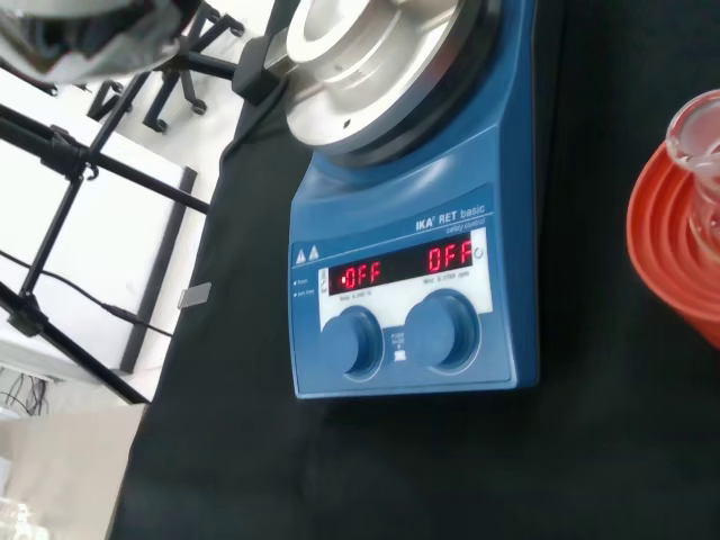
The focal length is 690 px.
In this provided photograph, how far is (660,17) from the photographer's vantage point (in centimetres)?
36.1

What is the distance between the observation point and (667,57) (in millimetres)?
346

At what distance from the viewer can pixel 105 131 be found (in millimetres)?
771

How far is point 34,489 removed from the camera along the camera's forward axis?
69.6cm

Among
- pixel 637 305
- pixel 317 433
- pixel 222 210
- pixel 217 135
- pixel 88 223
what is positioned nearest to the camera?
pixel 637 305

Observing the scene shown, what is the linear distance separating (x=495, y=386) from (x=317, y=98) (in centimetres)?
19.8

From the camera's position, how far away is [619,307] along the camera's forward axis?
1.012 feet

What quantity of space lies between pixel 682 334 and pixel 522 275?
0.229ft

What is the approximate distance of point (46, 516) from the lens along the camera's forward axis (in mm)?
650

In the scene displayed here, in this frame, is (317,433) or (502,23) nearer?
(502,23)

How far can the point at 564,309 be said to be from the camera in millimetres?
328

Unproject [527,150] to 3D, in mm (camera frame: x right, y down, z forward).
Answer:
(80, -59, 335)

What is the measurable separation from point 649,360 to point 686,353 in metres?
0.01

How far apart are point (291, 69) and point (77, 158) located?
0.48 metres

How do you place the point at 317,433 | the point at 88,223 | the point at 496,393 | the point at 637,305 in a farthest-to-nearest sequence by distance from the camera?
1. the point at 88,223
2. the point at 317,433
3. the point at 496,393
4. the point at 637,305

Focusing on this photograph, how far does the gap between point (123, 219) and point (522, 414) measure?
2130 millimetres

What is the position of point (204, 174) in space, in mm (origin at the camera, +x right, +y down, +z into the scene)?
(-558, -340, 2441)

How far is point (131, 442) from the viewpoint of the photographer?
0.59m

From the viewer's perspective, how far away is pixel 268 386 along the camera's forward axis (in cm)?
47.7

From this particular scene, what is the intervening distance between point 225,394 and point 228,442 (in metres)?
0.04

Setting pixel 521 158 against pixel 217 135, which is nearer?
pixel 521 158

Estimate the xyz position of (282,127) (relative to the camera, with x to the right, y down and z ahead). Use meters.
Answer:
(-0.072, -0.131, 0.628)
